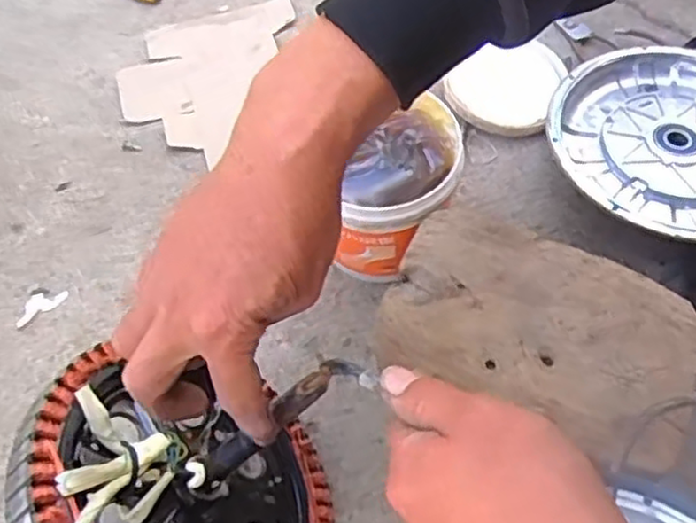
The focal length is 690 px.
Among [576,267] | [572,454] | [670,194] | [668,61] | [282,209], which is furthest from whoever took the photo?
[668,61]

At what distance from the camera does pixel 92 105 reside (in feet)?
2.235

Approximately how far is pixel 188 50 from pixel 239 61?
5.7cm

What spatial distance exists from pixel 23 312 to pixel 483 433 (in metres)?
0.434

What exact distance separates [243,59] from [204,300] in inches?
18.07

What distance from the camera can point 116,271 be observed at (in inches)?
23.03

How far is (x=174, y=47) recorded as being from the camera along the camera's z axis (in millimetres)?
715

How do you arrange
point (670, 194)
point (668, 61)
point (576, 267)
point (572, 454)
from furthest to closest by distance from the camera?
point (668, 61) → point (670, 194) → point (576, 267) → point (572, 454)

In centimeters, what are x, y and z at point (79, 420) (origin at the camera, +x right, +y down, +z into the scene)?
(-14.2, 8.3, 38.5)

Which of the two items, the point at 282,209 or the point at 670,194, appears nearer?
the point at 282,209

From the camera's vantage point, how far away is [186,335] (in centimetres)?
32.1

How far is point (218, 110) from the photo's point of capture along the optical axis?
2.194 ft

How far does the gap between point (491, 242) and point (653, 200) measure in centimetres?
18.7

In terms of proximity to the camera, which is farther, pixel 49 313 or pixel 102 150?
pixel 102 150

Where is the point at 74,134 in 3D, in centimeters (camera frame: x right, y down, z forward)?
(-26.0, -12.2, 66.4)

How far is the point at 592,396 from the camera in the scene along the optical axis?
0.404 m

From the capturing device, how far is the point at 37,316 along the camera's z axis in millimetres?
567

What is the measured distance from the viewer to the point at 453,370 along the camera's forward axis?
1.377 feet

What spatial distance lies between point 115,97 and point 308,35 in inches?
17.31

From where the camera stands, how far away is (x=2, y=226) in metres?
0.614

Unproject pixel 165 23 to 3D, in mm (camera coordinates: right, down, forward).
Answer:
(-196, -255, 731)

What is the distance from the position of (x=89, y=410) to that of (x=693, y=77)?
0.565 m
